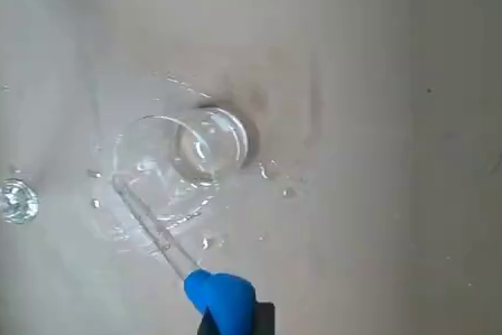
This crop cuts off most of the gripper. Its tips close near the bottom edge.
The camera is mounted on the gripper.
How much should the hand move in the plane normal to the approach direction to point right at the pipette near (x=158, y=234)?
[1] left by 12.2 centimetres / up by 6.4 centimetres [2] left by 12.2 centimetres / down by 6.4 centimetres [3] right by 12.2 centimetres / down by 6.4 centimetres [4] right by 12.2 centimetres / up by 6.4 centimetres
[2]
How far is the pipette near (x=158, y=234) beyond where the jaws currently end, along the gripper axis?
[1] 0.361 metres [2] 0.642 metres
[1]
